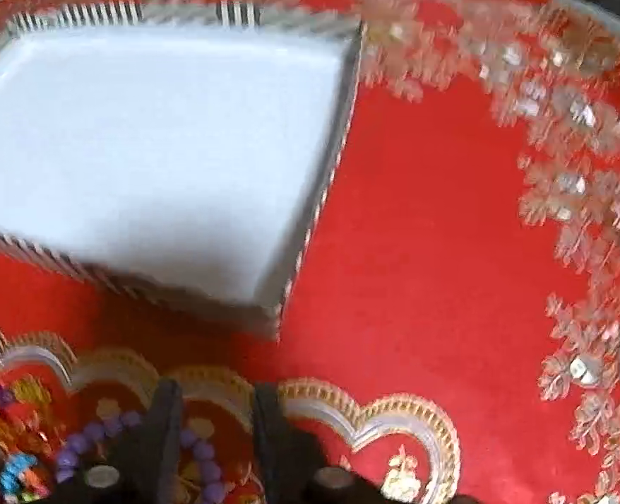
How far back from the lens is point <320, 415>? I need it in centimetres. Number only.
18.1
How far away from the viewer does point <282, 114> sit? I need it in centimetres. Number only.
27.2
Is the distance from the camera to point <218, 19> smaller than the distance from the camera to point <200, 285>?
No.
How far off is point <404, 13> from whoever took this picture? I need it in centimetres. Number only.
36.3
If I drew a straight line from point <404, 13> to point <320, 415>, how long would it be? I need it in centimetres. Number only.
36.0
